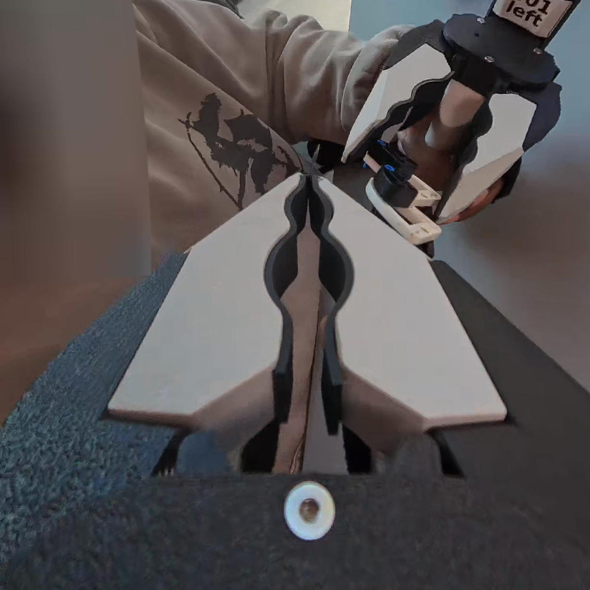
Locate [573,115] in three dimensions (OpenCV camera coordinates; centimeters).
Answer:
(21.6, -14.1, 29.6)

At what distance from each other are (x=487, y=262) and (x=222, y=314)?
27.9cm

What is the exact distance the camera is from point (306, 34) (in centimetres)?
40.7

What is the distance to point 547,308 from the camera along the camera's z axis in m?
0.274

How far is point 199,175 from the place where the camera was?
34.7 centimetres

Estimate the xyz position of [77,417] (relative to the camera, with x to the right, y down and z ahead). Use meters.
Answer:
(-0.032, 0.017, 0.069)

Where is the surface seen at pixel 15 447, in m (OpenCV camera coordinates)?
(-0.039, 0.020, 0.066)

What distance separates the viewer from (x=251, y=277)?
0.299 feet

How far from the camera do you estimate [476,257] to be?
317 millimetres

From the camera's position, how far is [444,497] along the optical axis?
0.182ft

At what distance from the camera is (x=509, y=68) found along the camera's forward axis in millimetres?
218

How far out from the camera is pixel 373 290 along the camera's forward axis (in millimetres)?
87

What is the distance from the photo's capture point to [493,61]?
0.219 m
